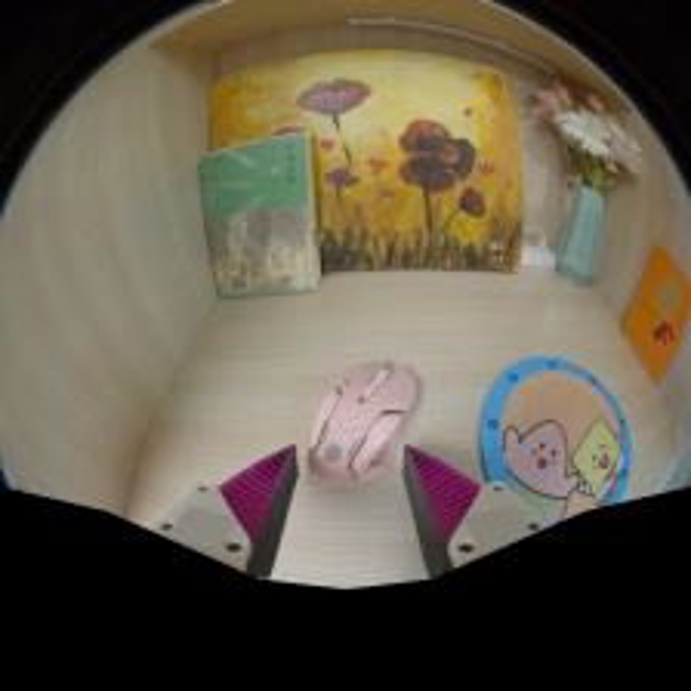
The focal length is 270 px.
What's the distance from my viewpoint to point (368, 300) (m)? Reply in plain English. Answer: Estimated at 0.361 metres.
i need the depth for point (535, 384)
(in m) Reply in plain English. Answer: Around 0.231 metres.
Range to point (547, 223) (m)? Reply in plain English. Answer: Maybe 0.397 metres.
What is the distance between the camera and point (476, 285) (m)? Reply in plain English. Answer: Point (476, 285) sits about 0.373 metres away.
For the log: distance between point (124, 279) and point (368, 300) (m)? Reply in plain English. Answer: Around 0.305 metres, point to point.
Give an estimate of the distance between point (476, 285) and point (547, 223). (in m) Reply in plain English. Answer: ~0.275 metres
